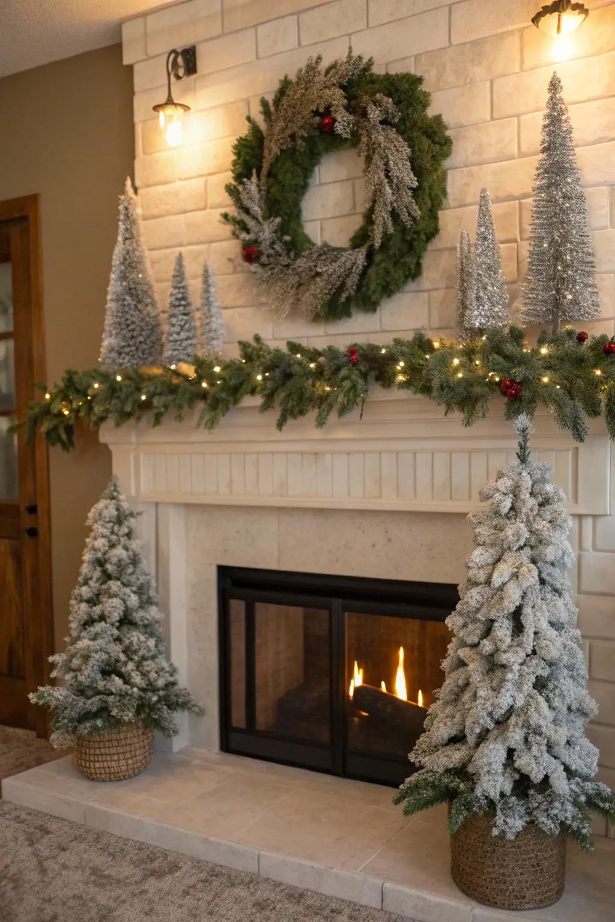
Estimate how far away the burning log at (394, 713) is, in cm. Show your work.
Opposite edges: (352, 695), (424, 724)
Physical span ~ 26.0 cm
Apparent span = sqrt((424 - 352)**2 + (724 - 695)**2) = 78 px
Focal length ~ 870 px
Distance = focal length * physical span / apparent span = 870 * 26.0 / 78 = 290.0 cm
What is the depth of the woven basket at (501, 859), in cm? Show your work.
Opposite edges: (450, 863), (566, 863)
Physical span ~ 28.7 cm
Apparent span = 566 - 450 = 116 px
Distance = focal length * physical span / apparent span = 870 * 28.7 / 116 = 215.2 cm
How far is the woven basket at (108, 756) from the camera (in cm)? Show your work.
Opposite edges: (75, 762), (153, 745)
Physical span ~ 27.4 cm
Apparent span = sqrt((153 - 75)**2 + (762 - 745)**2) = 80 px
Distance = focal length * physical span / apparent span = 870 * 27.4 / 80 = 298.0 cm
